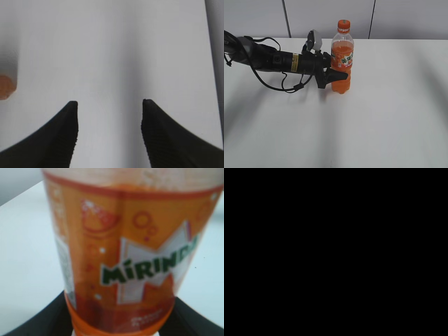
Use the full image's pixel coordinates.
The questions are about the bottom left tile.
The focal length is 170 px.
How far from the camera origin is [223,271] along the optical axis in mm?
258

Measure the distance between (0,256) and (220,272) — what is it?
31.9 centimetres

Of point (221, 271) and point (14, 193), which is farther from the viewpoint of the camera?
point (14, 193)

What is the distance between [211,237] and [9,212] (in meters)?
0.416

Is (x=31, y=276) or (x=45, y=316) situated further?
(x=31, y=276)

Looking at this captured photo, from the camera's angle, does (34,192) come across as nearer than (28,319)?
No

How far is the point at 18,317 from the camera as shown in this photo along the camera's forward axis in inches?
6.65

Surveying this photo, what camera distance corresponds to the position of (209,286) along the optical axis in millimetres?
234

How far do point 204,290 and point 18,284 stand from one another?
231mm

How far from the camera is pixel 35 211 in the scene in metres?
0.376

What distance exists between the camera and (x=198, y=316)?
8.1cm

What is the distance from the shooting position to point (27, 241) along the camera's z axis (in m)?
0.284

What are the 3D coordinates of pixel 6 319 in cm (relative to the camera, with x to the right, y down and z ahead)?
(-10.2, 7.0, 16.8)

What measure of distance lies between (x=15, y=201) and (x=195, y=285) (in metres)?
0.424

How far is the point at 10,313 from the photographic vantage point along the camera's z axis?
0.564 ft

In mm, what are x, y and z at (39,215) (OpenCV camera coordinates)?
(-151, -63, 361)

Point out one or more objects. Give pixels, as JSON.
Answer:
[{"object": "label", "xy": [133, 256]}]

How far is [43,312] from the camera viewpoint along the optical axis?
3.32 inches
